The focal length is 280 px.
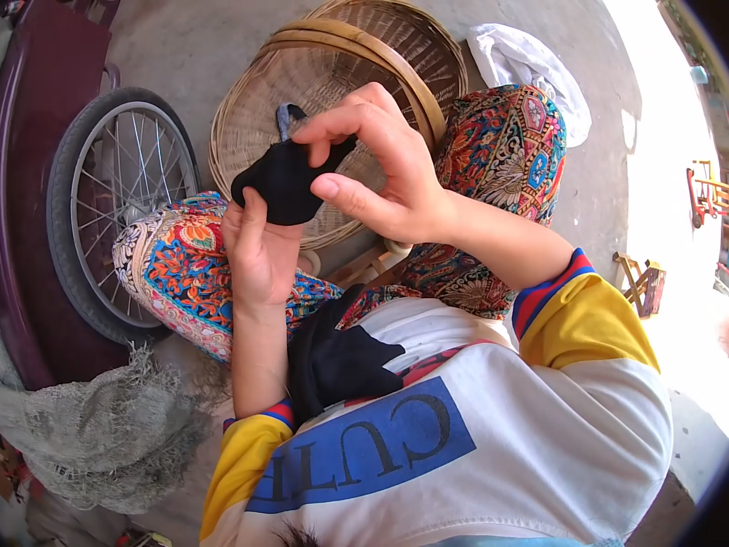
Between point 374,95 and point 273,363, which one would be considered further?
point 273,363

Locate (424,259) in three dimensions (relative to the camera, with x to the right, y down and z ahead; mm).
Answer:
(83, -19, 386)

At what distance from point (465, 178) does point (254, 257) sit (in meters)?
0.245

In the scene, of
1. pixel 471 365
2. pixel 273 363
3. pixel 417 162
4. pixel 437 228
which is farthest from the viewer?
pixel 273 363

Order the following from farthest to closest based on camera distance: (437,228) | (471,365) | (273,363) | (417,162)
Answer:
(273,363) > (471,365) > (437,228) > (417,162)

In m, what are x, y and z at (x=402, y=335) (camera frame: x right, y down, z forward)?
(0.047, 0.075, 0.334)

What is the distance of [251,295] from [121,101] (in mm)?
386

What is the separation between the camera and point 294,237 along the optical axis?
0.251m

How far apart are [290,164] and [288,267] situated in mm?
105

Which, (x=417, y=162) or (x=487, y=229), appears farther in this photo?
(x=487, y=229)

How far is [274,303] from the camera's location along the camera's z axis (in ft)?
0.811

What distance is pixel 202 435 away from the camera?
0.419 metres

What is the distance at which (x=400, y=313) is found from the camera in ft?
1.177

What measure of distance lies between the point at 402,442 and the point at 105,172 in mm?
583

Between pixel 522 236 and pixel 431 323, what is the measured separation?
156 millimetres

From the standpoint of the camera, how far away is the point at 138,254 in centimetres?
20.9

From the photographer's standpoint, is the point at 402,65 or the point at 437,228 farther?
the point at 402,65

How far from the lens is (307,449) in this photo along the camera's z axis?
21.1 cm

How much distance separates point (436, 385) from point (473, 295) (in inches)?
7.02

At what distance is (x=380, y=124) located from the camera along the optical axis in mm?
136

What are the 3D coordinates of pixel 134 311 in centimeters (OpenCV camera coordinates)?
(-36.7, 6.4, 33.5)

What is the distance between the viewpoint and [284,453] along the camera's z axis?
21.9cm

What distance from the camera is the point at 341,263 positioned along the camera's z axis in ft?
2.326
